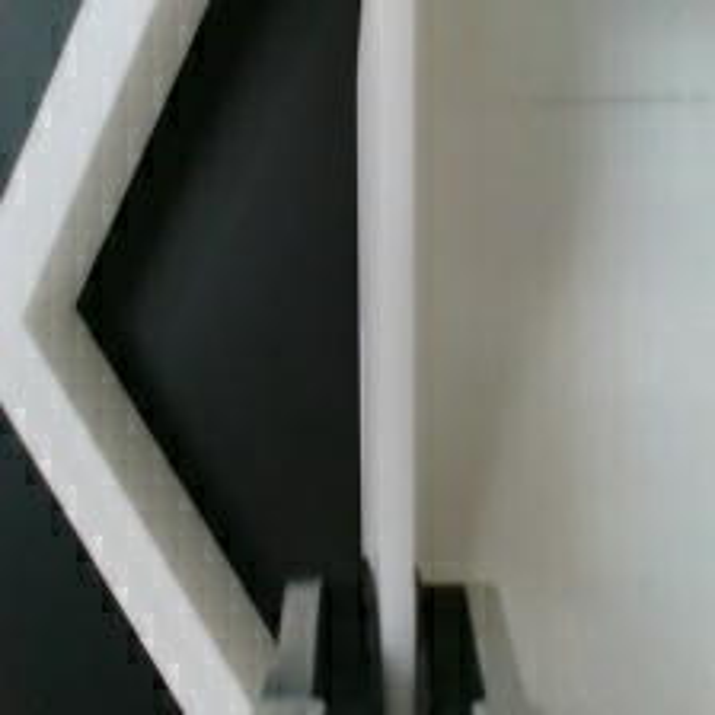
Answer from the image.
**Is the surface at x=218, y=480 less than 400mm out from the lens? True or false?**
True.

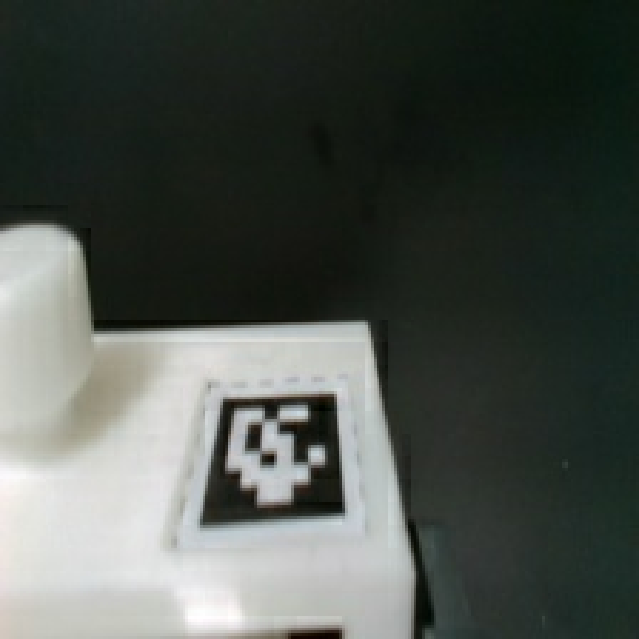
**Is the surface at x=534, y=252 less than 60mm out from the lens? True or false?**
False.

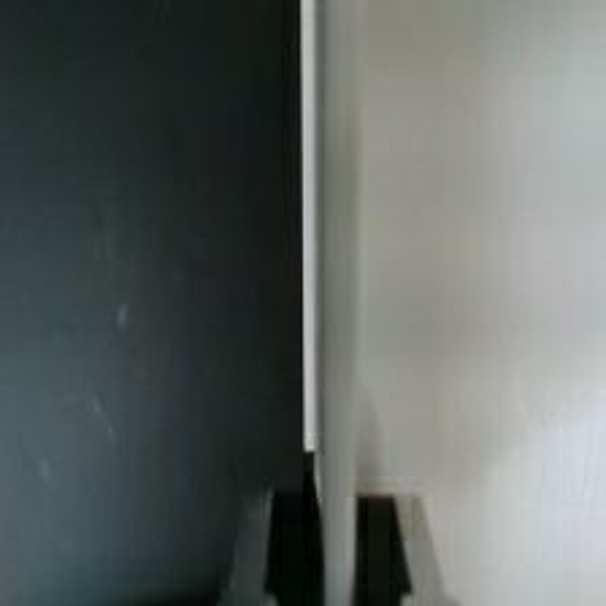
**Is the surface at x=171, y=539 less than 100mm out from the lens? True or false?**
False.

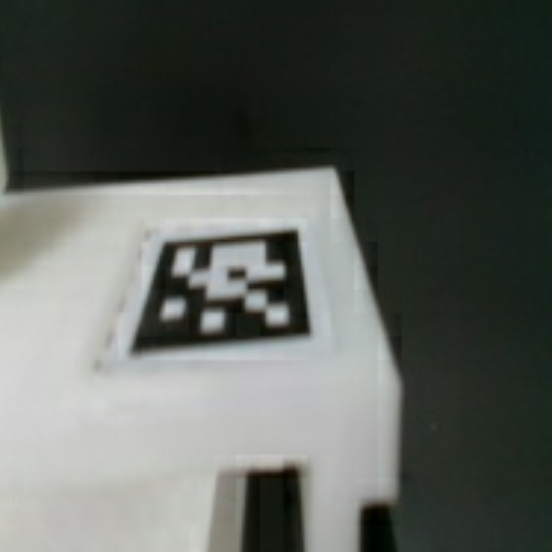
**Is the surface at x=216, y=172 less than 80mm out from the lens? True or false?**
False.

